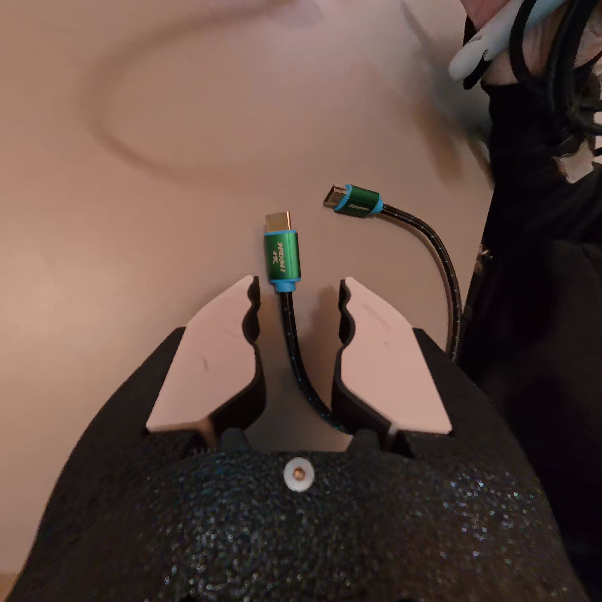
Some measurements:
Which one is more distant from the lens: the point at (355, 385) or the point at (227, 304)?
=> The point at (227, 304)
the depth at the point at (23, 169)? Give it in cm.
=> Around 10.2 cm
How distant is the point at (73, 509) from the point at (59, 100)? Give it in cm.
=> Around 15.2 cm
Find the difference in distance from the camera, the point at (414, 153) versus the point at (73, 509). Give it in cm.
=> Around 16.9 cm
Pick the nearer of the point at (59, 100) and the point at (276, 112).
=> The point at (59, 100)
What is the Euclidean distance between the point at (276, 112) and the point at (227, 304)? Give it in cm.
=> Around 13.1 cm
